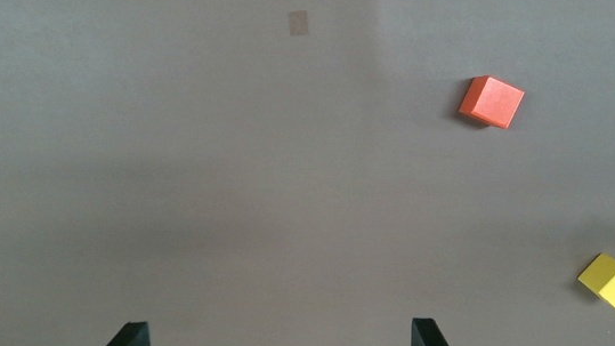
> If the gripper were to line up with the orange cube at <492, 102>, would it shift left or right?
right
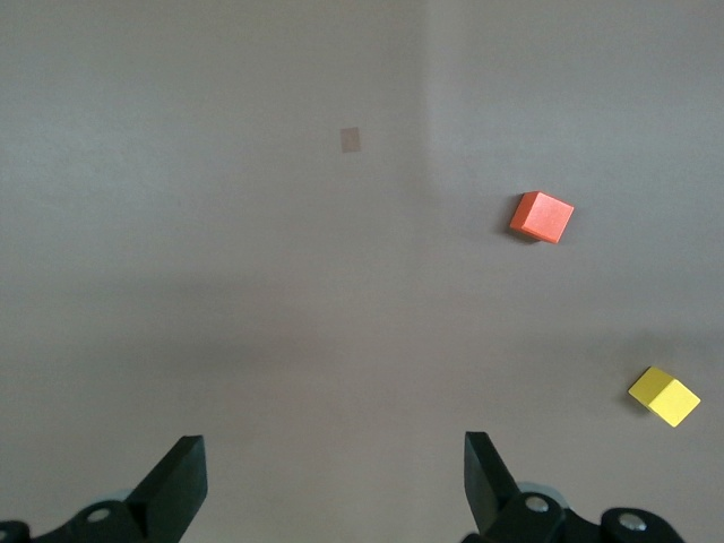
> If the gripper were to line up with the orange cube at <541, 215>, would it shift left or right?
right
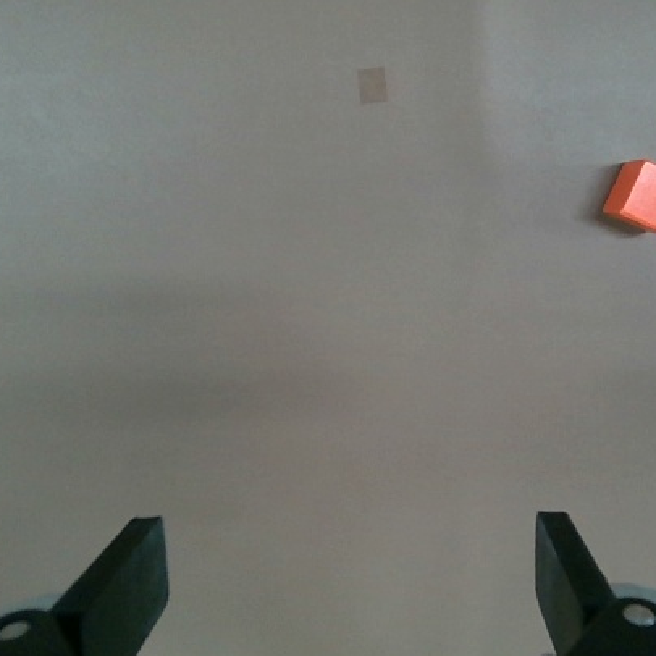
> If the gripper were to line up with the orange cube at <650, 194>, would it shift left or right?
right
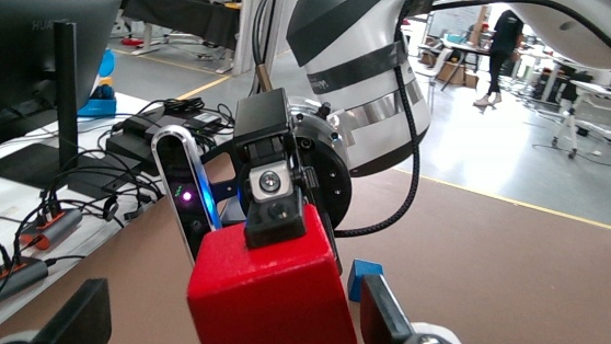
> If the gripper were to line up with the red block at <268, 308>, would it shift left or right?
right
